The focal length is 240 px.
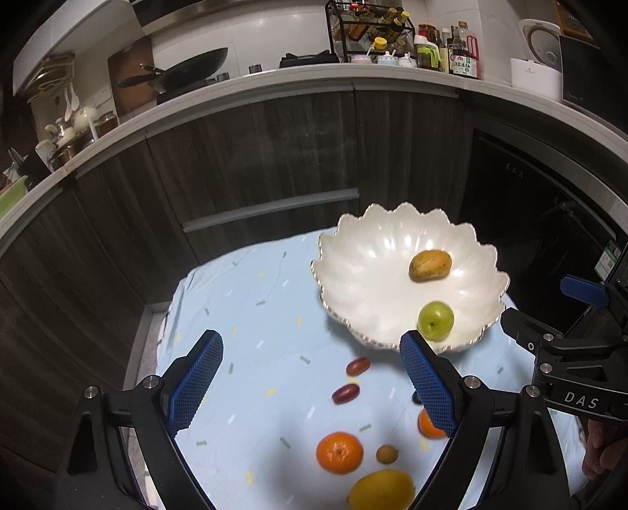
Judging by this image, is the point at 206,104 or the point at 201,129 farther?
the point at 201,129

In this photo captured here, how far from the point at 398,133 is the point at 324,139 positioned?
0.744 ft

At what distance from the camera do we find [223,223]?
728 millimetres

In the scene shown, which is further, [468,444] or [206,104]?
[206,104]

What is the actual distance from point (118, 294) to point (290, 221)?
0.754 meters

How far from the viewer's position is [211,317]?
1.155 ft

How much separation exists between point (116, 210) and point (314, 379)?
0.810m

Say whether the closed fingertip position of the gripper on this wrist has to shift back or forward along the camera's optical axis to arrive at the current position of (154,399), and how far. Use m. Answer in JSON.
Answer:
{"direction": "back", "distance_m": 0.071}

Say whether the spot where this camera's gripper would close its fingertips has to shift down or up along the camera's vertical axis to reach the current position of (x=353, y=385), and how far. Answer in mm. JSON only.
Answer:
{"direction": "down", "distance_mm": 99}

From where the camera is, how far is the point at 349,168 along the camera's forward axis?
0.670 m

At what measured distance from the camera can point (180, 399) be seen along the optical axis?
0.212 ft

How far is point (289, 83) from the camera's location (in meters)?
0.477

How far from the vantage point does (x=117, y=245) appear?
68.9cm

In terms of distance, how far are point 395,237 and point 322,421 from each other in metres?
0.320

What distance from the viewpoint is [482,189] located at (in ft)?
2.018

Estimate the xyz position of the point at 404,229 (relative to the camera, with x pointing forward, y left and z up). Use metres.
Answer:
(0.406, -0.166, 0.068)

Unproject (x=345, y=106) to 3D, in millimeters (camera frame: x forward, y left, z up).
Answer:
(540, -91, 432)

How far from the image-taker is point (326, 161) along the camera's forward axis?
64.5cm

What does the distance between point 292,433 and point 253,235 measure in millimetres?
650

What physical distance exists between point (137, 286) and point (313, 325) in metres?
0.905

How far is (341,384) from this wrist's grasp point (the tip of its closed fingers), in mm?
175

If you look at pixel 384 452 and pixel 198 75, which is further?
pixel 198 75

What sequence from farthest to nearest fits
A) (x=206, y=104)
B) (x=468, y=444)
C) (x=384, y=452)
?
(x=206, y=104)
(x=384, y=452)
(x=468, y=444)

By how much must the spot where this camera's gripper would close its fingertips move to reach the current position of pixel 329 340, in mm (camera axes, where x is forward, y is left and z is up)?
(181, -25, -63)

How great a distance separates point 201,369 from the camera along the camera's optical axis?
0.276 feet

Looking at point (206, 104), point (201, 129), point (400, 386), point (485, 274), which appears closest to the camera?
point (400, 386)

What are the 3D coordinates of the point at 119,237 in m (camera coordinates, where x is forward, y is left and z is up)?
(0.673, 0.704, 0.108)
